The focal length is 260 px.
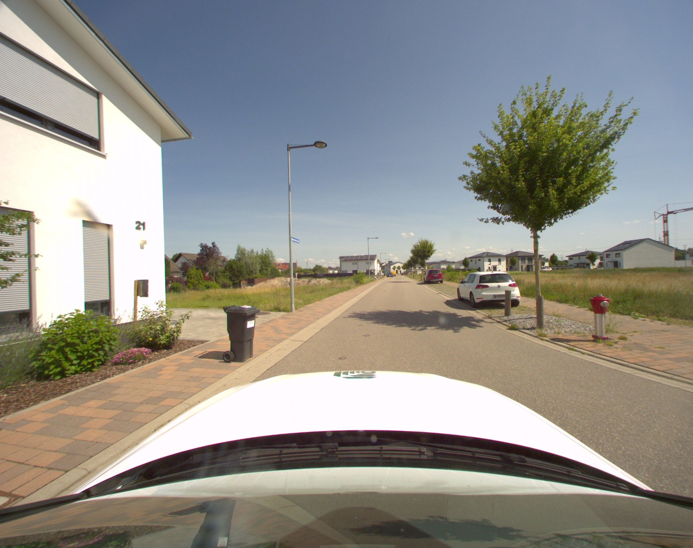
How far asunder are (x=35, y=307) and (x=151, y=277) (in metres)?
2.37

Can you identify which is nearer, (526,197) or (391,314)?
(526,197)

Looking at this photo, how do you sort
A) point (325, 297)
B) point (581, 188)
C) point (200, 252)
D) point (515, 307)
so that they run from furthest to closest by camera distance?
1. point (200, 252)
2. point (325, 297)
3. point (515, 307)
4. point (581, 188)

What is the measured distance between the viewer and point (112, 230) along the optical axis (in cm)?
625

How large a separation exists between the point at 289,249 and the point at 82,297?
579 cm

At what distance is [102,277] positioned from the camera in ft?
20.1

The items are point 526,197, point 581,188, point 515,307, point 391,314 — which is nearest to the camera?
point 581,188

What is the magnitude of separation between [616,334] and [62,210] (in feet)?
39.6

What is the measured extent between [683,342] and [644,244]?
360ft

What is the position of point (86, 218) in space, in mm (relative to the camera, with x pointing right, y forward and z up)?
(-5825, 5706, 1166)

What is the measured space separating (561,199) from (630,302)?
4.88m

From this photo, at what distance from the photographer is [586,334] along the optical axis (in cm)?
584

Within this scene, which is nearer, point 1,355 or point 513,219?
point 1,355

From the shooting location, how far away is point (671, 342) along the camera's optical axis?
201 inches

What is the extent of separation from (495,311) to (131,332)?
34.8 ft

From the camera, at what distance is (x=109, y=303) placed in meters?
6.26

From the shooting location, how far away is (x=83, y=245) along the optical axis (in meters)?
5.64

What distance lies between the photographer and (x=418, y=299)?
14453mm

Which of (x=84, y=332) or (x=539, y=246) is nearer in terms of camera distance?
(x=84, y=332)

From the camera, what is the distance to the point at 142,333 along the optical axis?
5255 millimetres

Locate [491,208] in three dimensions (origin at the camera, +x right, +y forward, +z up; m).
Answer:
(4.16, 7.70, 1.89)

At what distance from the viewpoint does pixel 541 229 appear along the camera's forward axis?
746 centimetres

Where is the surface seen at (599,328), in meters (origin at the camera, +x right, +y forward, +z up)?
(5.12, 5.36, -1.13)
